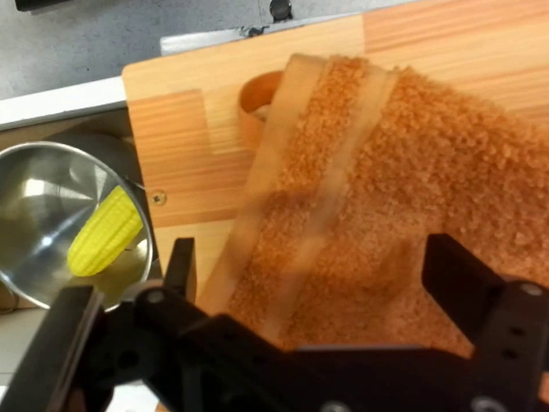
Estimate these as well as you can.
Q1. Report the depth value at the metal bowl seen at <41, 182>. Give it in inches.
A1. 11.4in

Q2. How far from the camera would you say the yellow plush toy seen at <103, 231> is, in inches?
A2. 11.2in

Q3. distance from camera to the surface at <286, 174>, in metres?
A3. 0.171m

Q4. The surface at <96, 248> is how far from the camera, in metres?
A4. 0.290m

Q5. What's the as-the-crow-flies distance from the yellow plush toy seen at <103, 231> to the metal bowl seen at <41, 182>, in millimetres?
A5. 59mm

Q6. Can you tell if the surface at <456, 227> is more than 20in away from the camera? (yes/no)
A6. no

